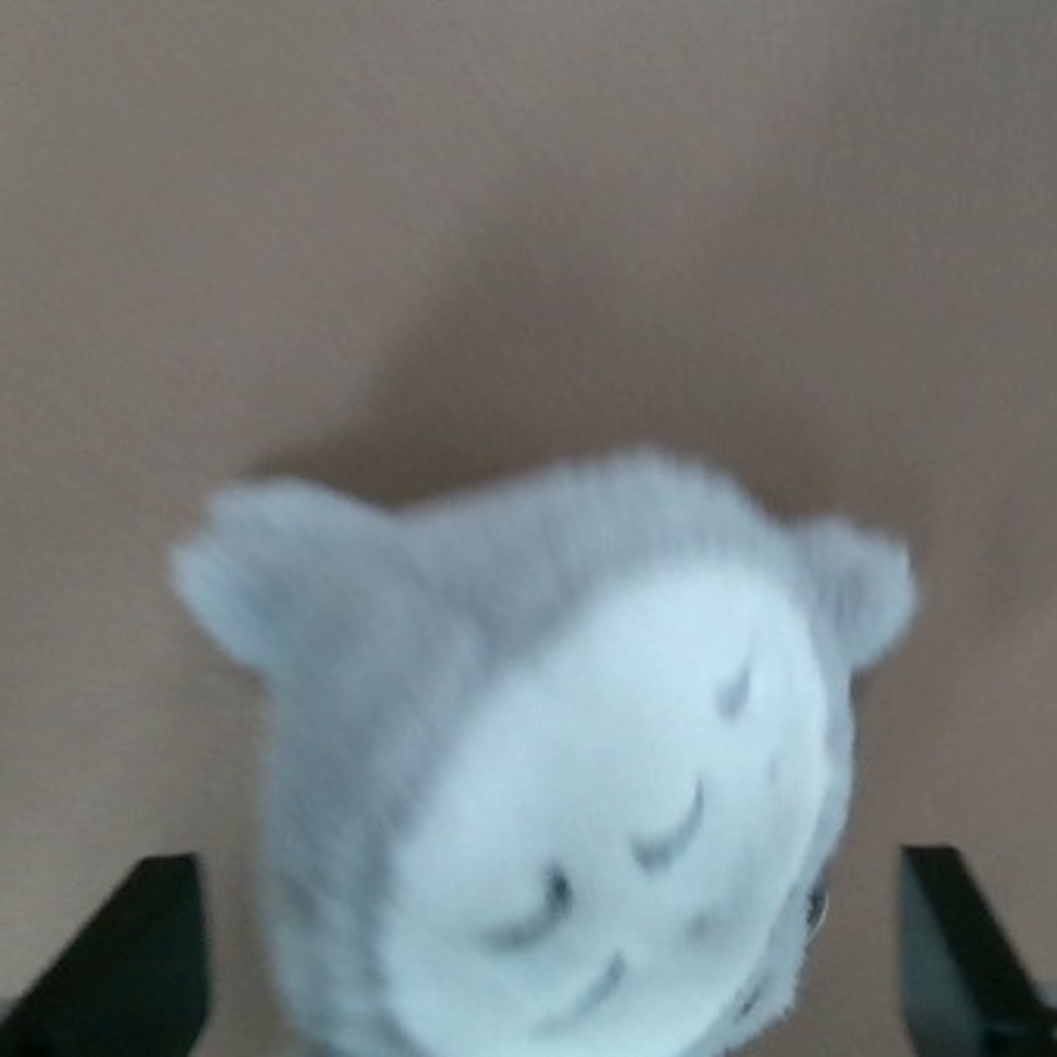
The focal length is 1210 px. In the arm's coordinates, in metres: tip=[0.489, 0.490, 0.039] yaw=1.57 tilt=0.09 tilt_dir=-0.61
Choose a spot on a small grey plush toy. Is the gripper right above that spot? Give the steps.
Small grey plush toy: at (558, 748)
Where the gripper would land: (553, 873)
Gap right in the image ≈ 0.003 m
Gap up in the image ≈ 0.026 m
Image right, in the arm's axes = (cos(yaw), sin(yaw)) = (cos(1.57), sin(1.57)) = (0.001, 1.000)
Image up, in the arm's axes = (-sin(yaw), cos(yaw)) = (-1.000, 0.001)
Move = gap right * image right + gap up * image up = 0.003 * (0.001, 1.000) + 0.026 * (-1.000, 0.001) = (-0.026, 0.003) m
New position = tip + move = (0.489, 0.490) + (-0.026, 0.003) = (0.463, 0.493) m
Length of the move = sqrt((-0.026)^2 + 0.003^2) = 0.026 m
Lined up (within 0.02 m)? 0.026 >= 0.02, so no
